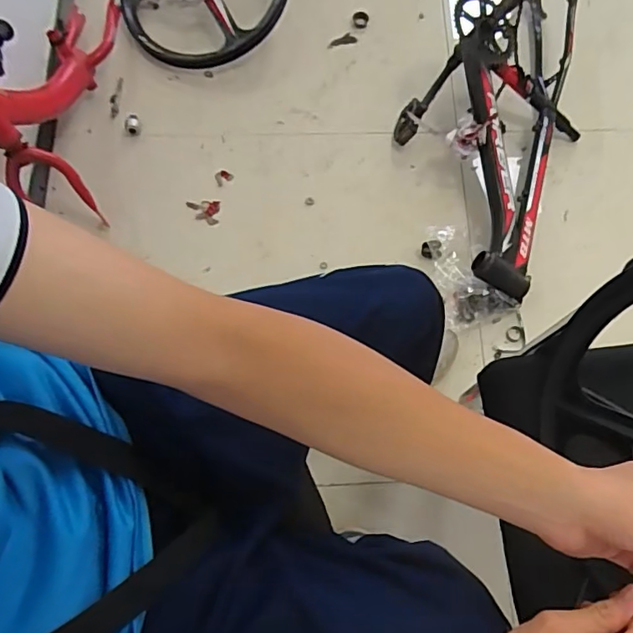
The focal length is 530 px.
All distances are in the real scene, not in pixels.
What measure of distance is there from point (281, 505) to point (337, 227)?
779mm

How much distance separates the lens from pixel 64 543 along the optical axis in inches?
16.46

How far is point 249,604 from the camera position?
44.4 cm

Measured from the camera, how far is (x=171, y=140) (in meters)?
1.319

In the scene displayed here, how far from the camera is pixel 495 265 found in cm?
106.2

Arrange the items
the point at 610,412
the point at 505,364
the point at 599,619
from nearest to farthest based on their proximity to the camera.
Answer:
the point at 599,619, the point at 610,412, the point at 505,364

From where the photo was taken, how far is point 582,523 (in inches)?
12.52

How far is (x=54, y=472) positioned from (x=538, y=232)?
3.569ft

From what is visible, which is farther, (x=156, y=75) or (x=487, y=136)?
(x=156, y=75)

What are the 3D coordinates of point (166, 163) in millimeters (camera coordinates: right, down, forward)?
(-331, -346, 1310)

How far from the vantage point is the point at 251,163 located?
130.4 cm

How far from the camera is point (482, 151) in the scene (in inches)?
45.08

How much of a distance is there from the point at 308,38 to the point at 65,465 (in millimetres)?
1315

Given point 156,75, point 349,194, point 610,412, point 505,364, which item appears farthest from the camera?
point 156,75

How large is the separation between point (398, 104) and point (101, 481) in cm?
116.6

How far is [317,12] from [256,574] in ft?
4.732

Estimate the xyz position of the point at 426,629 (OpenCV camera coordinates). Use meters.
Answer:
(0.097, 0.273, 0.440)

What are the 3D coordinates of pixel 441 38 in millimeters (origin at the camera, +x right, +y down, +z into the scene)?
(327, -704, 1377)

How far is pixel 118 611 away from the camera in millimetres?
426

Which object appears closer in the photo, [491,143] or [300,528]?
[300,528]

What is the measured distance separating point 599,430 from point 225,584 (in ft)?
1.288

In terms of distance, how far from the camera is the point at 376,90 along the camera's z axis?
137.4cm

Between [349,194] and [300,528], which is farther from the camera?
[349,194]
